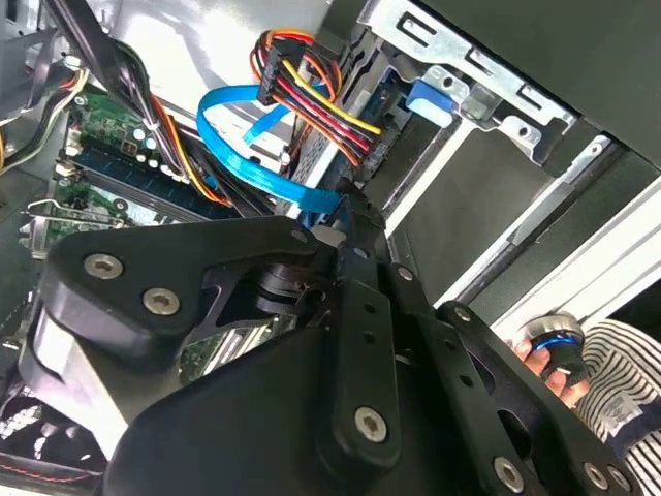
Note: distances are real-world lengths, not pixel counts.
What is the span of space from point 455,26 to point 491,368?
10.0cm

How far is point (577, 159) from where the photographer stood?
0.498 ft

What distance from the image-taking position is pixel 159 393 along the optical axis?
0.230ft

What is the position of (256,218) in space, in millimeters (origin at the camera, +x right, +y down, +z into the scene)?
(-20, -7, 113)

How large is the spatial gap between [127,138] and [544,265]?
0.938ft

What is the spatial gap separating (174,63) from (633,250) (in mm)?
439

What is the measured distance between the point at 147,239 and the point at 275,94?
9.3 cm

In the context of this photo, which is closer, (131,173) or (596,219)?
(596,219)

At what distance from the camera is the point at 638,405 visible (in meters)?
0.605

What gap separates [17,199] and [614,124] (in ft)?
1.214

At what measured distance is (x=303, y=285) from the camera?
11.7 centimetres

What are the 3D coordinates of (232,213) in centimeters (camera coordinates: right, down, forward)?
(-7.6, -2.5, 32.3)

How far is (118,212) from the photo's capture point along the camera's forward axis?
1.112 feet

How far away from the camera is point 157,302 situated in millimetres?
73

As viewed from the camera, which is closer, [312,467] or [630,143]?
[312,467]

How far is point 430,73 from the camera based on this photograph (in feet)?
0.465

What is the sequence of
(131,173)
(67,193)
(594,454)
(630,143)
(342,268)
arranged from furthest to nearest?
(67,193) > (131,173) > (630,143) > (342,268) > (594,454)

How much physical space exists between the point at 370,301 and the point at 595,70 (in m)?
0.106

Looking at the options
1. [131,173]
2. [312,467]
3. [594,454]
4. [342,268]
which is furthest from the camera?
[131,173]

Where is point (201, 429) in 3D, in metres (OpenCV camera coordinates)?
(-0.019, 0.028, 0.061)

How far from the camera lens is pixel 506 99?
138 millimetres

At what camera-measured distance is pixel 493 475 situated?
2.62 inches

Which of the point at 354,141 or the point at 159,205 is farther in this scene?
the point at 159,205
